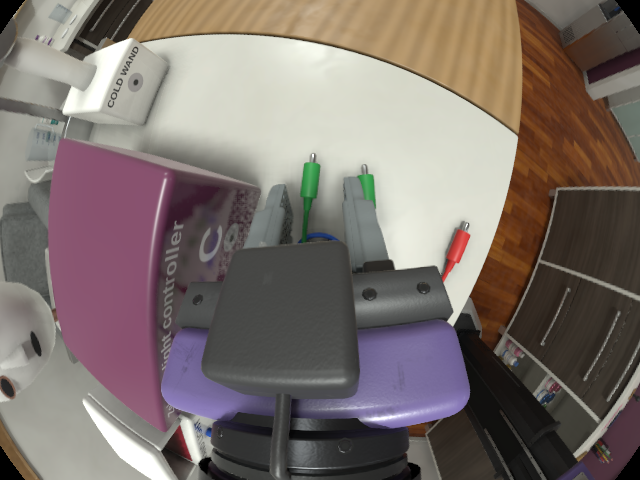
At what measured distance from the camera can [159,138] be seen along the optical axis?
19.2cm

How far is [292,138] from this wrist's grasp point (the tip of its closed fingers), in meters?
0.068

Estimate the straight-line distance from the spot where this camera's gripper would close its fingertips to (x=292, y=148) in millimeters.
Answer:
61

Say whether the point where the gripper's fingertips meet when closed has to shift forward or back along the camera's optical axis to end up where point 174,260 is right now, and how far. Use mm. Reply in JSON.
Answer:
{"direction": "back", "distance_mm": 60}

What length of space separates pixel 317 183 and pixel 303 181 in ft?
0.037

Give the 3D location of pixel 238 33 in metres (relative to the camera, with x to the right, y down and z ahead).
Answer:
(-0.091, -0.231, 0.171)

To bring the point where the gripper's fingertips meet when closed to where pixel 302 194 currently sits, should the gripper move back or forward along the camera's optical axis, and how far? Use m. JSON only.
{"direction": "forward", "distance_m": 0.021}

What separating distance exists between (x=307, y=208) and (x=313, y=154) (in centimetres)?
4.4

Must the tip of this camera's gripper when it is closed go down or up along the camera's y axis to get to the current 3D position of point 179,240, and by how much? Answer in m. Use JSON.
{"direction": "down", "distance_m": 0.030}

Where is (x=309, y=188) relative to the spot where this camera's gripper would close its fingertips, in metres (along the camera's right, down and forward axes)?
(-0.006, -0.011, 0.019)

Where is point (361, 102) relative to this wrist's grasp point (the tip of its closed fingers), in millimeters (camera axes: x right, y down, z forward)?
(39, -91, 19)

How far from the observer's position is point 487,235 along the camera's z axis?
181 millimetres

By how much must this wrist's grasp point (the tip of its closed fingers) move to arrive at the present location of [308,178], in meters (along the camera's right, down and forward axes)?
(-0.007, -0.018, 0.018)

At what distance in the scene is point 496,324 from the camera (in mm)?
1018

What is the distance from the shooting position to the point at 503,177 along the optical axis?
0.171 m

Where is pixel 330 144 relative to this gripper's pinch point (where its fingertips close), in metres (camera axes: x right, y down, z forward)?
(0.011, -0.051, 0.027)

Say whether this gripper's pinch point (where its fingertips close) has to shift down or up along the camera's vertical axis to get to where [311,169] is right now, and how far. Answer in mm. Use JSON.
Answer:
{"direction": "up", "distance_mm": 26}

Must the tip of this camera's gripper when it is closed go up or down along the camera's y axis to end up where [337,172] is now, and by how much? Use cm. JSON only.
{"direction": "up", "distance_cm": 2.7}

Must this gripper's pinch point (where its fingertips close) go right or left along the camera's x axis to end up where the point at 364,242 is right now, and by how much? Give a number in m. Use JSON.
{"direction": "right", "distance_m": 0.021}

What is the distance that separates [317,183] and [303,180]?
0.011 metres
